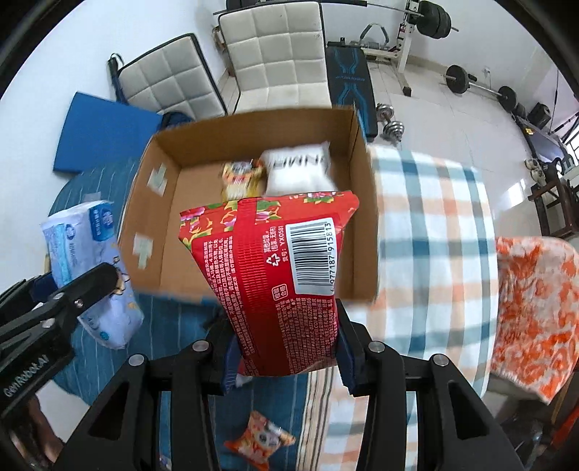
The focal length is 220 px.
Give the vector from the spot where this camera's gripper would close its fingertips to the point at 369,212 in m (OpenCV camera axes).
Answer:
(0.090, -0.073, 0.107)

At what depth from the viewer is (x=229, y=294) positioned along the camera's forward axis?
0.084 metres

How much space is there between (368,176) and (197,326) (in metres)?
0.330

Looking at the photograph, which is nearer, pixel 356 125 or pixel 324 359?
pixel 324 359

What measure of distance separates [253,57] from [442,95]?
1.629m

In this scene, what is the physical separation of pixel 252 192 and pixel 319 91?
75.7 cm

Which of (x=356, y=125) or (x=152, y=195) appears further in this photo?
(x=152, y=195)

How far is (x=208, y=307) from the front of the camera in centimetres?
32.9

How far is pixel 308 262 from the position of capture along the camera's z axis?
0.080 m

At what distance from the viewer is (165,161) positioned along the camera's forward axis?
13.43 inches

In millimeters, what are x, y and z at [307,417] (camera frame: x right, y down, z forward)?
(31, 268, 271)

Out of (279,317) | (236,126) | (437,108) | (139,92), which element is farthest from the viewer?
(437,108)

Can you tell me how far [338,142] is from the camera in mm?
318

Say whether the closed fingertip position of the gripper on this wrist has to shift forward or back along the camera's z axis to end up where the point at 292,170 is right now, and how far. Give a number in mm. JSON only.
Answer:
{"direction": "forward", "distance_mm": 159}

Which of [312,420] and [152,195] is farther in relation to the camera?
[152,195]

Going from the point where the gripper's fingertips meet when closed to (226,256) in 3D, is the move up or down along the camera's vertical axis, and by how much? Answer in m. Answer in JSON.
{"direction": "up", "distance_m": 0.032}

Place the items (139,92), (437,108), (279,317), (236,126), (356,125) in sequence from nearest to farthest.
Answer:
1. (279,317)
2. (356,125)
3. (236,126)
4. (139,92)
5. (437,108)

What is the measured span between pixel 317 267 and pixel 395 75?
6.860 feet

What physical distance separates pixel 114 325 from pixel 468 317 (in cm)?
44.0

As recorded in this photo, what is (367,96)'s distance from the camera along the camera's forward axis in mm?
1074

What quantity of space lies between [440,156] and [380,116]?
0.456 metres

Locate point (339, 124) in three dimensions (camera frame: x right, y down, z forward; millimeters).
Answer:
(75, -174, 280)

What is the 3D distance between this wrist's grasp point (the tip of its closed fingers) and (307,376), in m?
0.224

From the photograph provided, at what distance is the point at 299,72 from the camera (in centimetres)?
74.4

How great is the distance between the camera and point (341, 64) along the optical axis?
44.17 inches

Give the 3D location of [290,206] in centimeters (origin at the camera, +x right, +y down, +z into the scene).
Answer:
(0.1, -1.6, 9.2)

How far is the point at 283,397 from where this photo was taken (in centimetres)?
28.4
